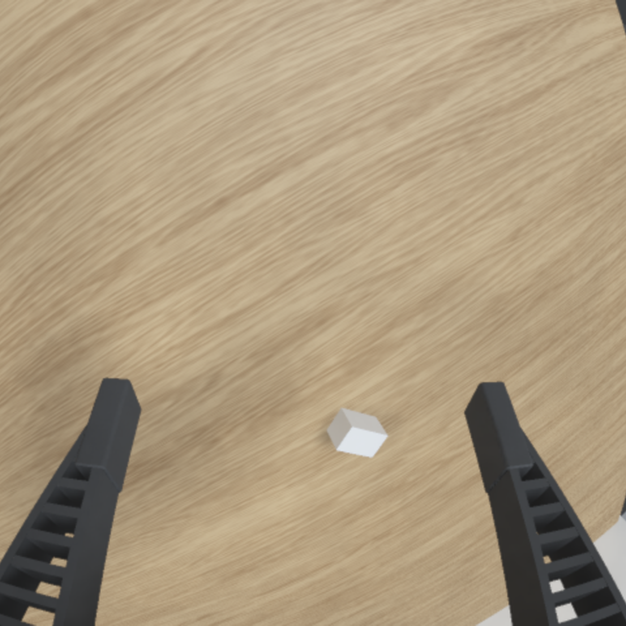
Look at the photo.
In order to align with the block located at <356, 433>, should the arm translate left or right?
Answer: right
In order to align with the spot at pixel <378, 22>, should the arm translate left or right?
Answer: right
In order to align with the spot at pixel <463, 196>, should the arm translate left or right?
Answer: right
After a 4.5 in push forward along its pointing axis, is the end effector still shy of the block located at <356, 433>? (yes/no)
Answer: no
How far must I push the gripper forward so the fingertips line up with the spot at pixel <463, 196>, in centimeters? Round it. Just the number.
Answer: 14
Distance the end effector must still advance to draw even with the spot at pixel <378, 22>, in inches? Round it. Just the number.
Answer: 6
